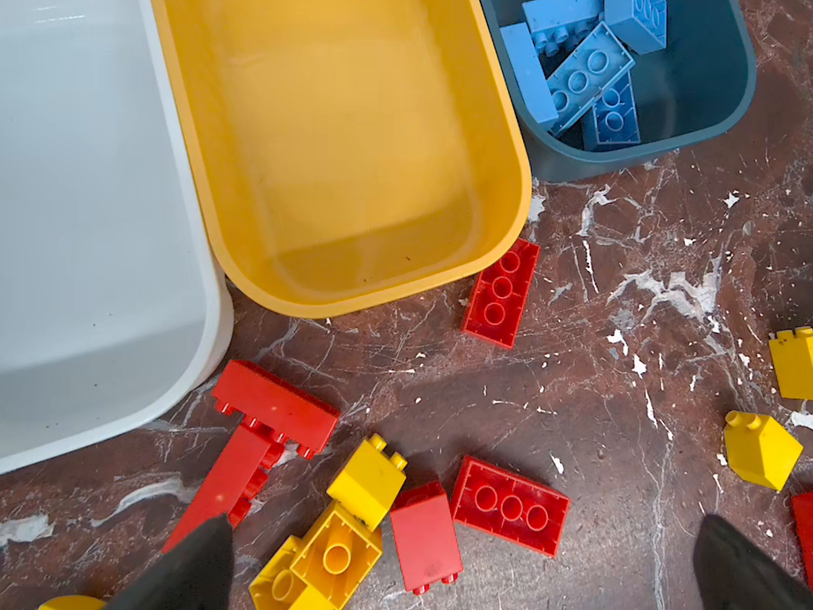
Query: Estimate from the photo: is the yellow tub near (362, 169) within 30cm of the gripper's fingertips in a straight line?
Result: yes
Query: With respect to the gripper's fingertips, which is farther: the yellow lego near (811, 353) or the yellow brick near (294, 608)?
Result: the yellow lego
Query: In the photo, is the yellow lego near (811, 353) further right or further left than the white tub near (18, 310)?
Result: right
